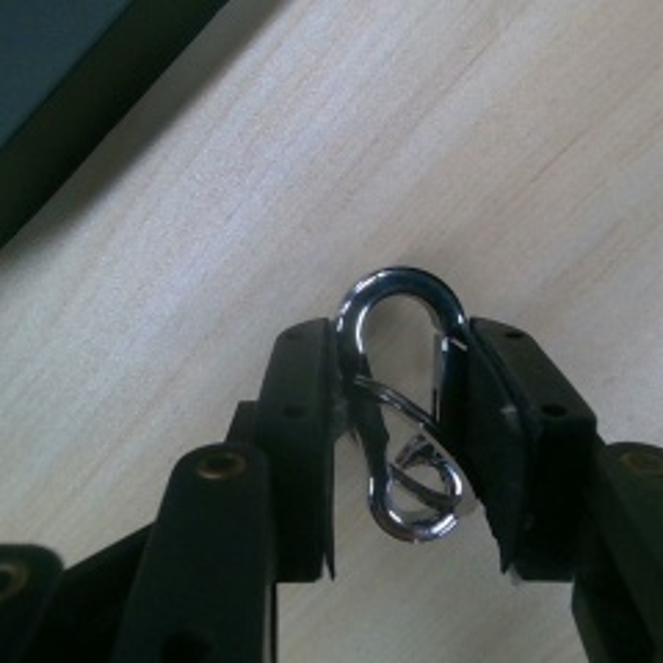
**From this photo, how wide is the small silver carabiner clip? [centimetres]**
1.8

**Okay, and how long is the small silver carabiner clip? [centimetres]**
4.4

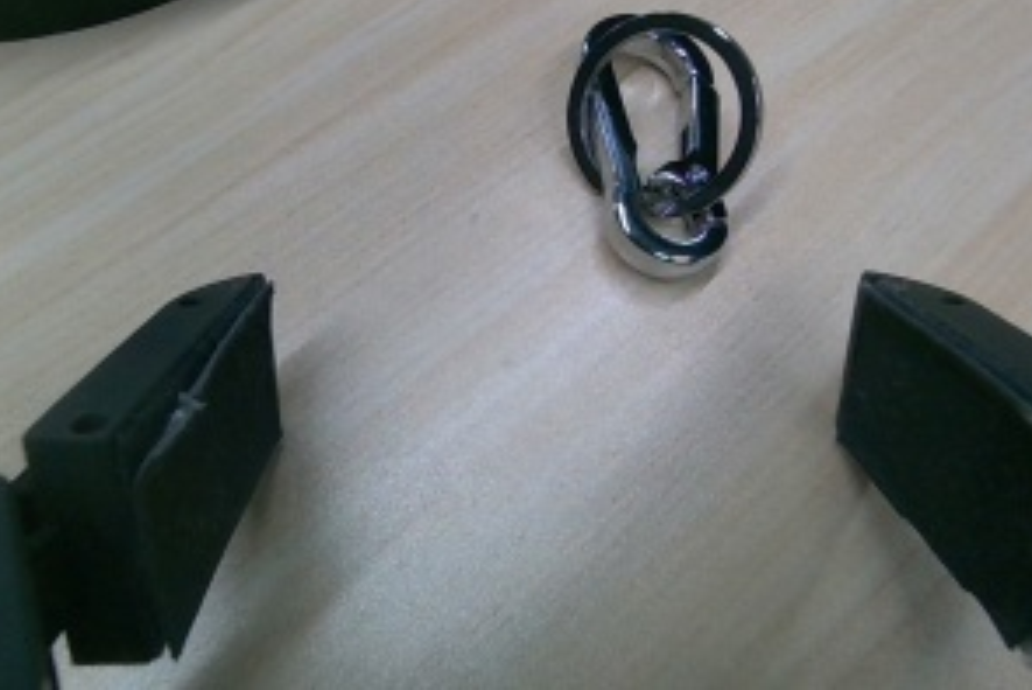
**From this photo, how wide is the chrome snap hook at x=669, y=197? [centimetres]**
2.9

